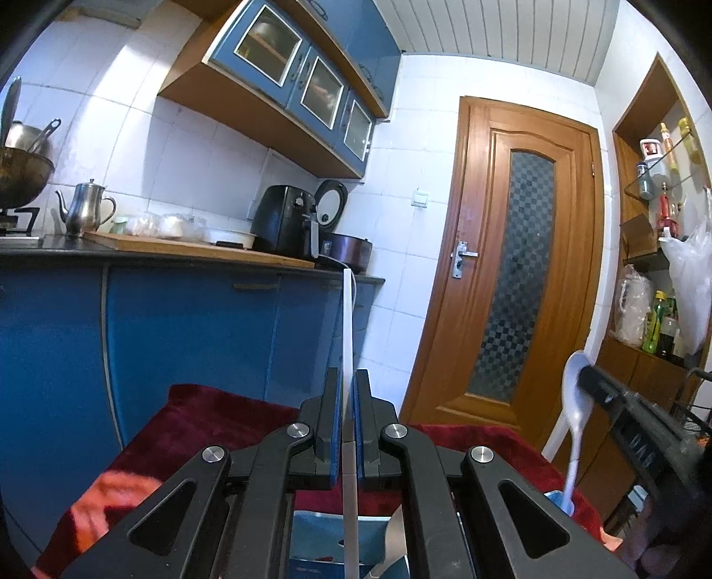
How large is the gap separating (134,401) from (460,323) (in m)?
1.29

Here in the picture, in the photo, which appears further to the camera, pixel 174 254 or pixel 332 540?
pixel 174 254

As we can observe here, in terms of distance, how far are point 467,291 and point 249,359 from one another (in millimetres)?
1016

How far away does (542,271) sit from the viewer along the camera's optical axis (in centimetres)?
108.4

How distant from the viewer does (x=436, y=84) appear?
47.87 inches

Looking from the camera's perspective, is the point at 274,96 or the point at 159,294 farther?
the point at 274,96

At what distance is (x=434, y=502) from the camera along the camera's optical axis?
0.05 m

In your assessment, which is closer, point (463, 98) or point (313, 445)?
point (313, 445)

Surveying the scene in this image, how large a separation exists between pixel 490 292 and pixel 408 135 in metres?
0.97

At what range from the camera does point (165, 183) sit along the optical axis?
749mm

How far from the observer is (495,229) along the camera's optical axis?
116.2cm

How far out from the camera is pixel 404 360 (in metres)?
1.41

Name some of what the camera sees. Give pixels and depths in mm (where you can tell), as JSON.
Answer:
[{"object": "red cloth", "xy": [213, 414], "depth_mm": 318}, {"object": "thin white chopstick", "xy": [347, 321]}]

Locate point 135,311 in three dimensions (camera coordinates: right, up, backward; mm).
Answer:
(-371, -12, -369)

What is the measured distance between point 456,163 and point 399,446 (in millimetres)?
1479

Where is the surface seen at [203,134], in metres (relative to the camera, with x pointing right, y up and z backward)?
(-0.571, 0.664, -0.807)

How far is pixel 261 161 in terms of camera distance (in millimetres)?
1122

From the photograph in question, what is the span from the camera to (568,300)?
3.371 feet
